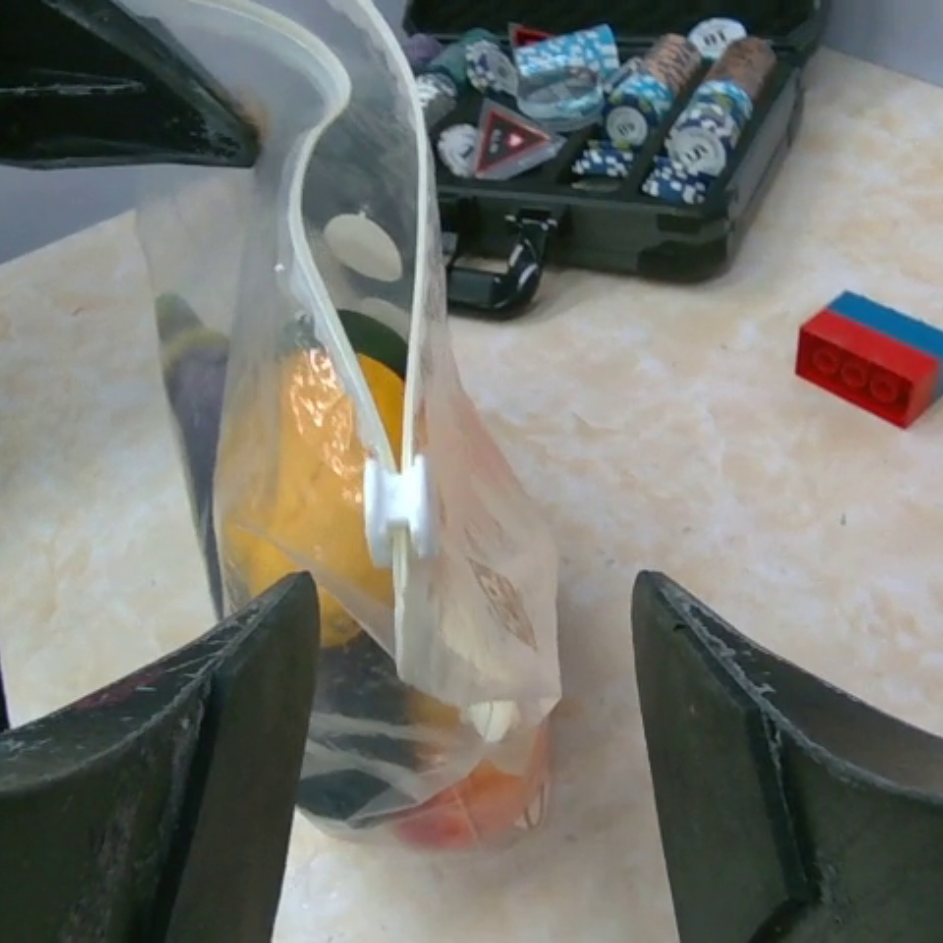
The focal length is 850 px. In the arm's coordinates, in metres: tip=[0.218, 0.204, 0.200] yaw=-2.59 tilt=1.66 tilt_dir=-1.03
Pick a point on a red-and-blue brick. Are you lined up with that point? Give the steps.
Red-and-blue brick: at (877, 354)
Going straight down, the gripper lands at: (568, 940)
Offset right in the picture: about 0.162 m
Offset up in the picture: about 0.230 m
Picture right, in the arm's axes = (cos(yaw), sin(yaw)) = (cos(-2.59), sin(-2.59)) = (-0.852, -0.524)
Picture up, in the arm's axes = (-sin(yaw), cos(yaw)) = (0.524, -0.852)
Move = offset right * picture right + offset up * picture up = 0.162 * (-0.852, -0.524) + 0.230 * (0.524, -0.852) = (-0.018, -0.281) m
New position = tip + move = (0.218, 0.204) + (-0.018, -0.281) = (0.200, -0.077) m
Length of the move = sqrt((-0.018)^2 + (-0.281)^2) = 0.282 m
Lined up (within 0.02 m)? 0.282 >= 0.02, so no
